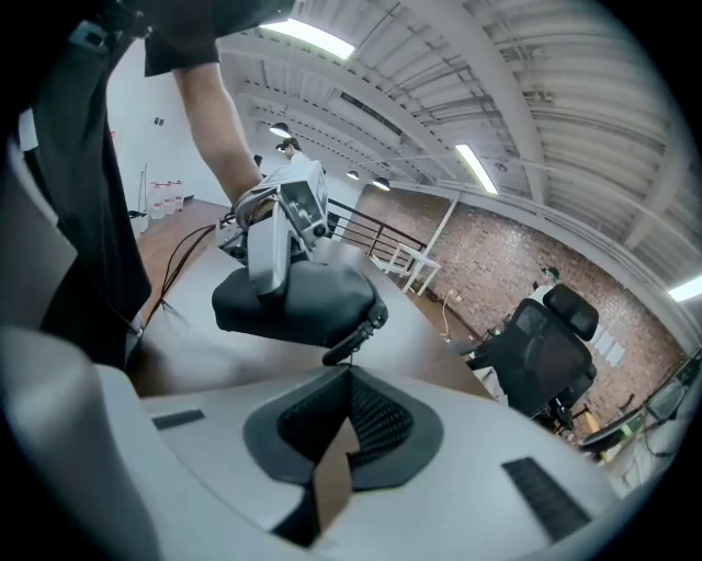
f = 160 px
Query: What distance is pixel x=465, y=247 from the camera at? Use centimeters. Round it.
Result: 321cm
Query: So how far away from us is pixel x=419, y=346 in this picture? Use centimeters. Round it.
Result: 45cm
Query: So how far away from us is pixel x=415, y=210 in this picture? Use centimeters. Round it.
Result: 459cm
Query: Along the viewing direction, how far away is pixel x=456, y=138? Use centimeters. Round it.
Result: 203cm
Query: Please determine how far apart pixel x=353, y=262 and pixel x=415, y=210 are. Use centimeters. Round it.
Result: 462cm
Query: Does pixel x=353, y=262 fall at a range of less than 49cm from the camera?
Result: nope
